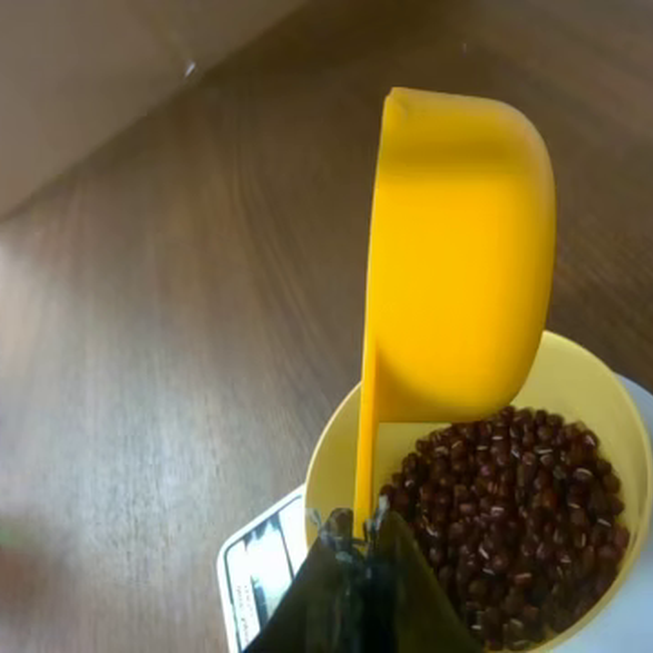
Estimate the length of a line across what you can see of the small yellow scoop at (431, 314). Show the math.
True size: about 3.0 cm
Edges: (367, 310), (543, 322)
Size in pixels = sqrt((543 - 367)^2 + (322 - 310)^2) = 176 px
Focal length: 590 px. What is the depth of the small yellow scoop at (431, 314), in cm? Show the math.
Depth = focal length * true size / size in pixels = 590 * 3.0 / 176 = 10.1 cm
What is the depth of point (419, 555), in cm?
7.6
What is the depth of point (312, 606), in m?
0.06
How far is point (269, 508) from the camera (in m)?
0.30
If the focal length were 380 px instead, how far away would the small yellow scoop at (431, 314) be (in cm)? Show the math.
Depth = focal length * true size / size in pixels = 380 * 3.0 / 176 = 6.5 cm
